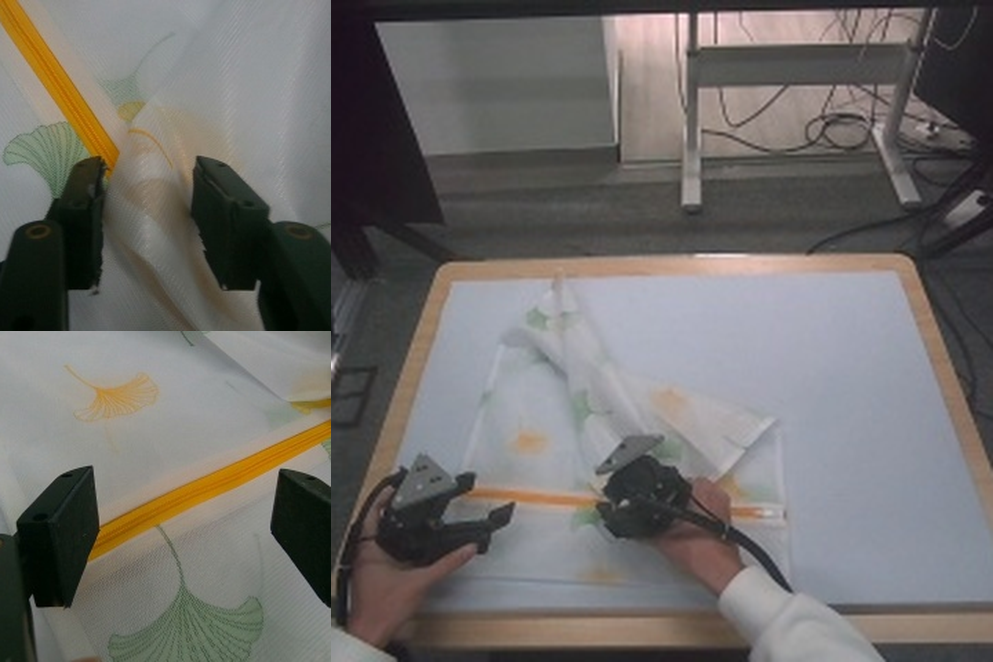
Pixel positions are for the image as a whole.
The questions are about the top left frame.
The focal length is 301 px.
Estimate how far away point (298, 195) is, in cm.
10.9
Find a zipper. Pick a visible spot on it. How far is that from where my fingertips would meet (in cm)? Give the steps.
Where the fingertips would meet: pixel (147, 182), depth ≈ 11.2 cm
Zipper: pixel (53, 79), depth ≈ 12.9 cm
Ahead = object depth - fingertip depth = 12.9 - 11.2 = 1.7 cm
Right of the fingertips ≈ -3.9 cm
Down from the fingertips ≈ -4.3 cm
Distance = √(ahead² + right² + down²) = √(1.7² + (-3.9)² + (-4.3)²) = 6.0 cm
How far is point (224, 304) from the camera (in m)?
0.087
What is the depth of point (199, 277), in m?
0.098
